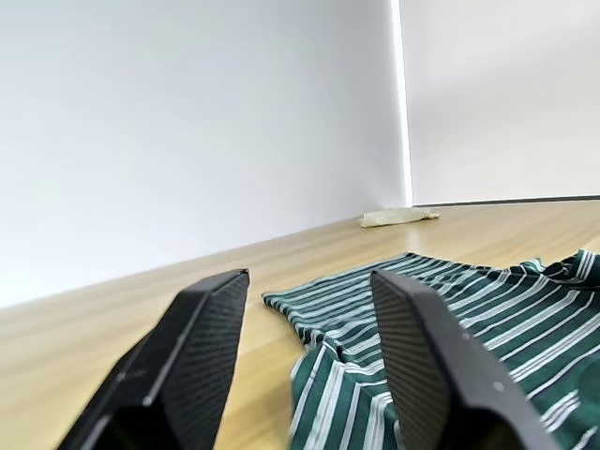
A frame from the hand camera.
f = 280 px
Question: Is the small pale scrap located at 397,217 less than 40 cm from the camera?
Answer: Nope

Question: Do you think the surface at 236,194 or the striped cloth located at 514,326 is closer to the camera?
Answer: The striped cloth located at 514,326

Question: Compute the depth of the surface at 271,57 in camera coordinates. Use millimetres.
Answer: 712 mm

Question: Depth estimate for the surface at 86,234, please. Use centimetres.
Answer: 55.7 cm

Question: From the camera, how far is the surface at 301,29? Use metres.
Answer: 0.754 m

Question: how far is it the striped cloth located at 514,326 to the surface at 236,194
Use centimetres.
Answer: 61.9 cm

